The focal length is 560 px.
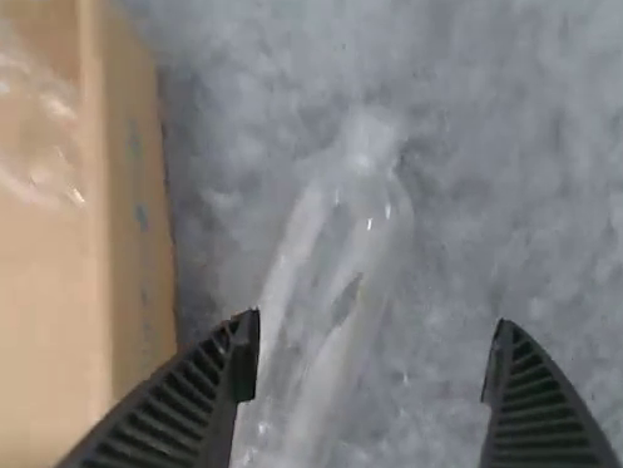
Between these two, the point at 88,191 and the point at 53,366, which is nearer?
the point at 88,191

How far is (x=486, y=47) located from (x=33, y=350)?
189 millimetres

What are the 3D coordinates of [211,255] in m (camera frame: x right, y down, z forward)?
(-0.033, 0.007, 0.188)

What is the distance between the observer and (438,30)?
0.630ft

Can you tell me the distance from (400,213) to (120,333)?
0.09 metres

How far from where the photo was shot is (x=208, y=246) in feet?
0.62

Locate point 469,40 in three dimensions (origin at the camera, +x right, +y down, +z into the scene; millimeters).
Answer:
(53, -65, 190)

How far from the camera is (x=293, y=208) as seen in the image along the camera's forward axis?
0.614 feet

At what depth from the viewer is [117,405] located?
98mm

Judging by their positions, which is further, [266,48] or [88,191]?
[266,48]

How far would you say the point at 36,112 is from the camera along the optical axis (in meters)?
0.20

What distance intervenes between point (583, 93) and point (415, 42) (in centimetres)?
5.7

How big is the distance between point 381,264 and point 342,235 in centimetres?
1.6

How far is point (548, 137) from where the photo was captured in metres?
0.18

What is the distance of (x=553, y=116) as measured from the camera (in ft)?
0.60

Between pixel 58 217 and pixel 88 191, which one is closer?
pixel 88 191

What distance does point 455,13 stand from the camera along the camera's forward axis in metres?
0.19

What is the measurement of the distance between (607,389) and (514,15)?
12.3 centimetres

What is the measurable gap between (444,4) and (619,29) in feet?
0.19

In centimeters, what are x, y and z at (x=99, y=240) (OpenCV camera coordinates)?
(-5.2, 0.2, 13.9)

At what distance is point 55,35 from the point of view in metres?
0.19
